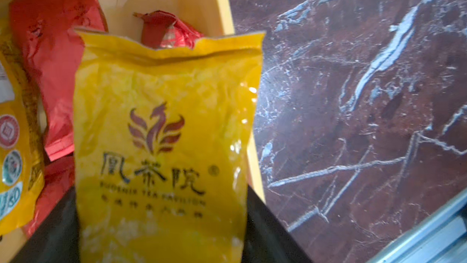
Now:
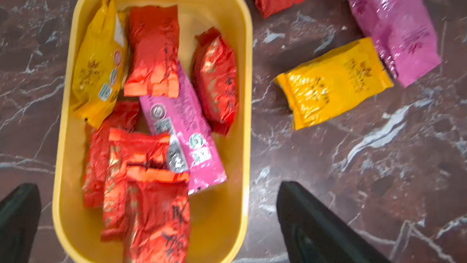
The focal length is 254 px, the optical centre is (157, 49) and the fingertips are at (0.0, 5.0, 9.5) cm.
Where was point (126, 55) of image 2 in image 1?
[27, 104]
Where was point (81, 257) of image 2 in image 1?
out of view
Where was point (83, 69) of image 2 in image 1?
out of view
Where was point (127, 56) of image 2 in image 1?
[31, 100]
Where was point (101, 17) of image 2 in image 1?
out of view
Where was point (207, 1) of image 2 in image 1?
out of view
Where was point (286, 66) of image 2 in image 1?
[270, 10]
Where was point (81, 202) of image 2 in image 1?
out of view
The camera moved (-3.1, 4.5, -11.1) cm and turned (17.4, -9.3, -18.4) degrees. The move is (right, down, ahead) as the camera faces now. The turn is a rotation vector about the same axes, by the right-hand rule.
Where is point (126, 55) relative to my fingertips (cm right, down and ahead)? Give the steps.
Same point in image 1: (27, 104)
Lens distortion: small
Without the rotation = (27, 104) rotated by (-17.4, 9.3, 18.4) degrees = (43, 144)
Parallax in y = 144 − 55 = 89 px
Pixels from centre = 144 − 49 = 95 px
Depth = (focal length × move down − pixels from centre × move ahead) / parallax = (254 × 4.5 − 95 × (-11.1)) / 89 = (1143 − (-1054.5)) / 89 = 2197.5 / 89 = 24.7 cm
Right of the camera = (x − centre x) × depth / focal length = (126 − 157) × 24.7 / 254 = -3.0 cm
Down from the camera = (y − centre y) × depth / focal length = (55 − 49) × 24.7 / 254 = 0.6 cm
From the fingertips = (right, down, depth) − fingertips = (-3.0, 0.6, 24.7) − (0.0, 5.0, 9.5) = (-3.0, -4.4, 15.2) cm
Between the fingers? no
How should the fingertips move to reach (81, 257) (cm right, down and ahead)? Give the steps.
Same point in image 1: out of view, so can't triangulate
Estimated depth ≈ 20.7 cm
Right of the camera ≈ -6.2 cm
Down from the camera ≈ 15.9 cm
From the fingertips = (right, down, depth) − fingertips = (-6.2, 15.9, 20.7) − (0.0, 5.0, 9.5) = (-6.2, 10.9, 11.2) cm
Between the fingers? no
